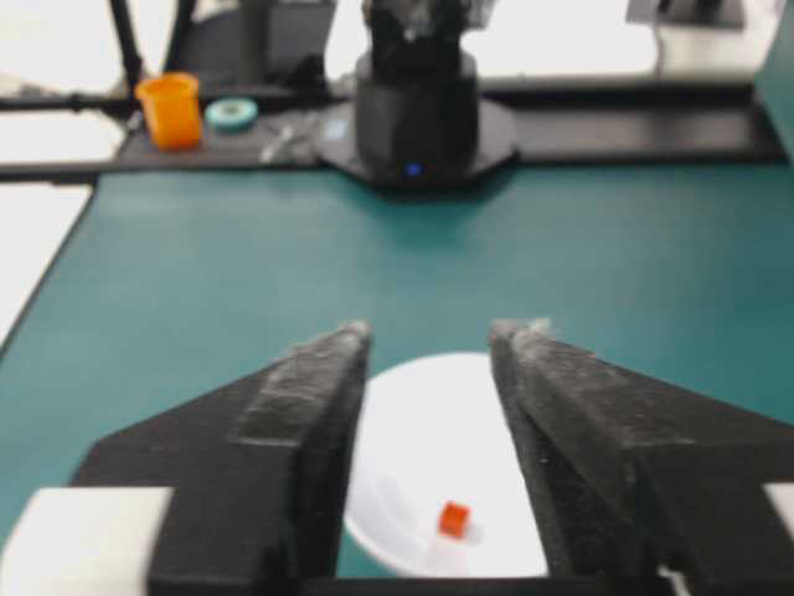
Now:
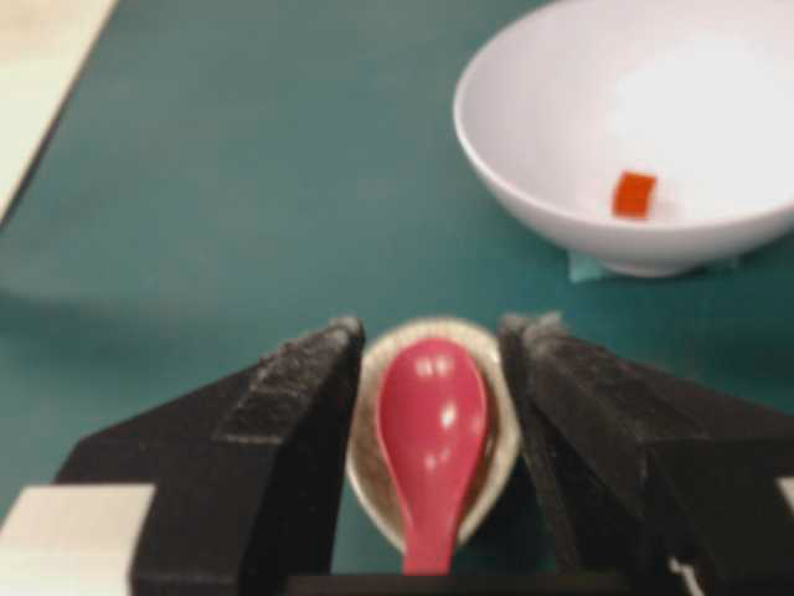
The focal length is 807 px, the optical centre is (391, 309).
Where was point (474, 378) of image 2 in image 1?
out of view
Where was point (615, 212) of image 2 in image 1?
[439, 532]
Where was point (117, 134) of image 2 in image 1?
[45, 385]
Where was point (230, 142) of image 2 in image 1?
[143, 408]
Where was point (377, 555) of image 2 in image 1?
out of view
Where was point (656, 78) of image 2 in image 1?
[481, 421]
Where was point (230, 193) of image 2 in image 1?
hidden
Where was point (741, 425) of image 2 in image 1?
on the gripper
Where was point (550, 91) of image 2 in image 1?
[401, 422]
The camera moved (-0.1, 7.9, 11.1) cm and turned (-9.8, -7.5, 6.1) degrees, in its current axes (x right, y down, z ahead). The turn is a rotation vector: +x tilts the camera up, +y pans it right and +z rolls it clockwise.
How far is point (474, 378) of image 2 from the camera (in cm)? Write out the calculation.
In image 1: out of view, so can't triangulate
Depth ≈ 27.6 cm
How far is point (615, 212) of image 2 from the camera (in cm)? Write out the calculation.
In image 1: (439, 532)
Lens distortion: small
Corrected for the turn = (439, 532) rotated by (9.8, 7.5, -6.1) degrees = (559, 380)
Disparity in y = 380 − 212 = 168 px
Pixels from centre = 380 − 309 = 71 px
Depth = (focal length × move down − pixels from centre × move ahead) ÷ disparity = (807 × 7.9 − 71 × 11.1) ÷ 168 = (6375.3 − 788.1) ÷ 168 = 5587.2 ÷ 168 = 33.3 cm
